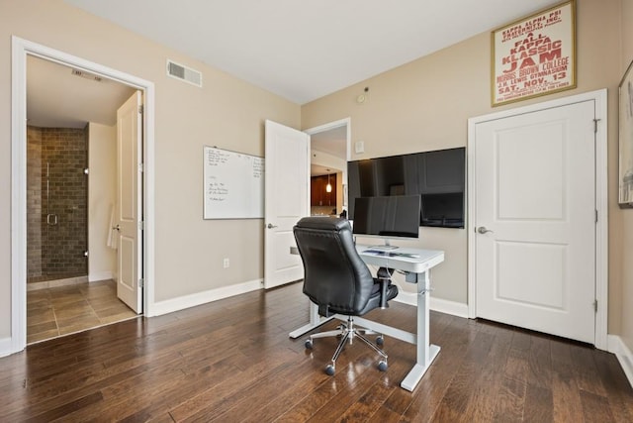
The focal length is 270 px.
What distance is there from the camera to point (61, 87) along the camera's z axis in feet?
10.5

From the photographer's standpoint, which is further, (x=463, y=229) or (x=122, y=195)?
(x=122, y=195)

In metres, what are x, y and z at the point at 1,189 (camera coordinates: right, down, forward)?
(-2.37, -0.16, 2.03)

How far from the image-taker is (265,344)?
2234 millimetres

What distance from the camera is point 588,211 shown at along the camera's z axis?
217cm

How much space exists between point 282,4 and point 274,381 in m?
2.93

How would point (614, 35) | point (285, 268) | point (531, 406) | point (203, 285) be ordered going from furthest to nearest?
point (285, 268) > point (203, 285) > point (614, 35) > point (531, 406)

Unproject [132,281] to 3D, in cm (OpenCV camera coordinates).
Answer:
(-205, 78, 299)

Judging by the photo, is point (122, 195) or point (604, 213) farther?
point (122, 195)

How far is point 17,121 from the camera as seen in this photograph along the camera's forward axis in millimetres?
2086

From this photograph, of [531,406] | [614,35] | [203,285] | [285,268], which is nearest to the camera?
[531,406]

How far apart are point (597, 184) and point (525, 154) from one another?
1.81 ft

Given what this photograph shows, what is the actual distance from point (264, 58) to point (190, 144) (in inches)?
52.0

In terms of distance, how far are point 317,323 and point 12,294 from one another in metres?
2.42

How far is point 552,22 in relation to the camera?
2.32m

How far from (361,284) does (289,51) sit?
8.65 ft

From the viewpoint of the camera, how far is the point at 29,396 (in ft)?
5.20

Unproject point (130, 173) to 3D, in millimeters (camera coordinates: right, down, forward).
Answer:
(-2125, -428, 3074)

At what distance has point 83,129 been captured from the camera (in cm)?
460

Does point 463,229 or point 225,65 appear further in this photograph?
point 225,65

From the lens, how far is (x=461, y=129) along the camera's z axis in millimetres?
2801

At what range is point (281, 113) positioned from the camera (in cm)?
420

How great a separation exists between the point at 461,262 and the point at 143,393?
9.40ft
